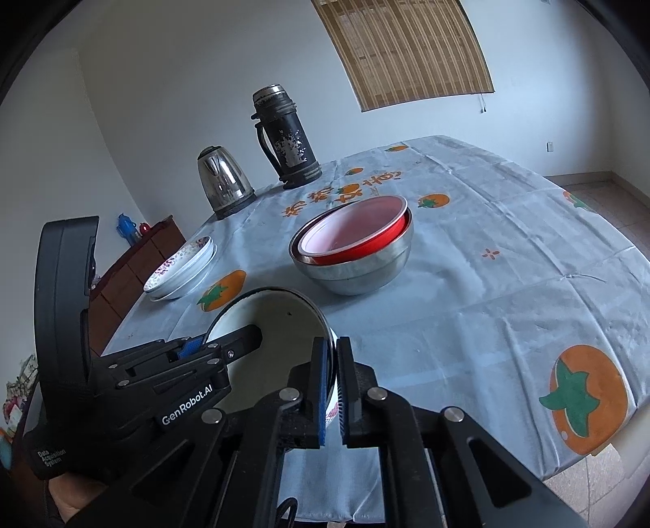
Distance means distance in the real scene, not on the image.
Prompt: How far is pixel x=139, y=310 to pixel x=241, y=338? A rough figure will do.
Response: 49 cm.

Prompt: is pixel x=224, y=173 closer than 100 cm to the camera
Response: Yes.

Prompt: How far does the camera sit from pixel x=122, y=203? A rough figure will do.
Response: 202 cm.

